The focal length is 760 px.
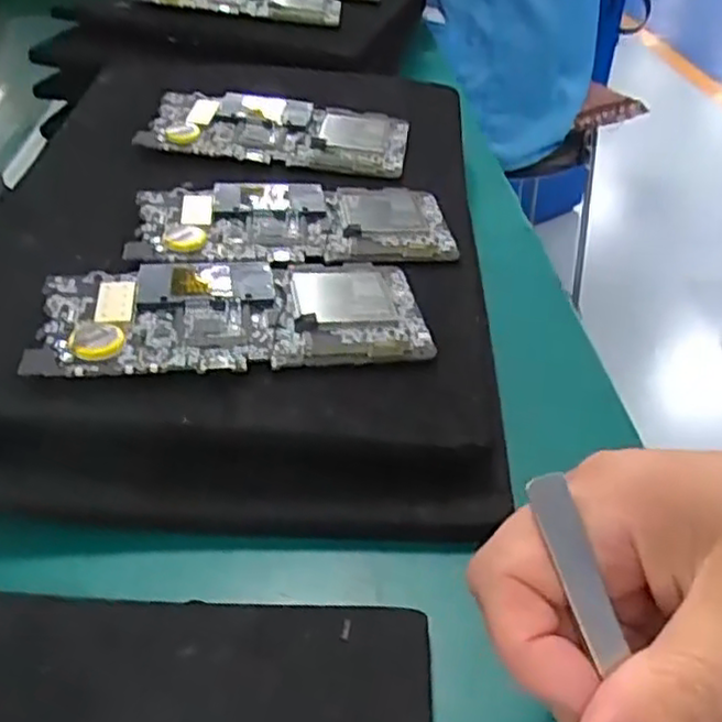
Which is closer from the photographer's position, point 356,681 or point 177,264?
point 356,681

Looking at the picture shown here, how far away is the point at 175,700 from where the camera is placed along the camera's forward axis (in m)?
0.217

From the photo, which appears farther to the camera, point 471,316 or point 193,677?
point 471,316

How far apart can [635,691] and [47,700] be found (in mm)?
159

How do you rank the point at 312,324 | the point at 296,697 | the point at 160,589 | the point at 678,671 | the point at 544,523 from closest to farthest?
1. the point at 678,671
2. the point at 544,523
3. the point at 296,697
4. the point at 160,589
5. the point at 312,324

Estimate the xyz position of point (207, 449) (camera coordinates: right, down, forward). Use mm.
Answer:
(-54, 31, 270)

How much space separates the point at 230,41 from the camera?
520 mm

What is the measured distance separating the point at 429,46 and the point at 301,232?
434 millimetres

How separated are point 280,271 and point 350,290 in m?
0.034

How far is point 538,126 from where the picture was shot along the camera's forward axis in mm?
1094

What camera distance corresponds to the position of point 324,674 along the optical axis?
0.733 feet

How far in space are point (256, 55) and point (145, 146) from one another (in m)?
0.129

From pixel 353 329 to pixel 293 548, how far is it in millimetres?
91

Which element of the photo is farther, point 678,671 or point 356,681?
point 356,681

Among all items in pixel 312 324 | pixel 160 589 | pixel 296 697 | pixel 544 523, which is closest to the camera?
pixel 544 523

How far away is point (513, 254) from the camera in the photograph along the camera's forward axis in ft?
1.355

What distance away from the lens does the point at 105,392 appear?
0.904 ft

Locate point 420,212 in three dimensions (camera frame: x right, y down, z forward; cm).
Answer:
(3.1, -7.6, 39.2)

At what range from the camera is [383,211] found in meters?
0.389

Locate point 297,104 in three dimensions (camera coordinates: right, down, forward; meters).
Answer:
(-0.038, -0.156, 0.465)

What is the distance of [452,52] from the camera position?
3.243 ft

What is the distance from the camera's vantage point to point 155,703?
217 mm
